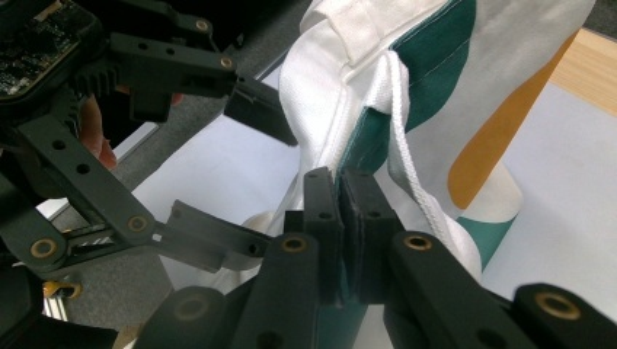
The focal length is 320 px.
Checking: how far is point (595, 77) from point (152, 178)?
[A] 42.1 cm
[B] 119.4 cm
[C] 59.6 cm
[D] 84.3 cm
[C] 59.6 cm
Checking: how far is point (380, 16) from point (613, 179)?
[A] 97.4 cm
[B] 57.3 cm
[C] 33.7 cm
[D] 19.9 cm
[C] 33.7 cm
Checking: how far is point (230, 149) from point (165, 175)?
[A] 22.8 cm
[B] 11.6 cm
[B] 11.6 cm
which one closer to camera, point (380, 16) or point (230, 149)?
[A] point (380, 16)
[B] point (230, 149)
[A] point (380, 16)
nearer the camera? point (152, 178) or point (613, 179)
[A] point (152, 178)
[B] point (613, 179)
[B] point (613, 179)
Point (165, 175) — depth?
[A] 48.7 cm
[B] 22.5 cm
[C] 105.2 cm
[A] 48.7 cm
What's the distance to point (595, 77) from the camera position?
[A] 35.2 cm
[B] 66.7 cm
[A] 35.2 cm
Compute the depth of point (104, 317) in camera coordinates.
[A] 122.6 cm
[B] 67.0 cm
[A] 122.6 cm
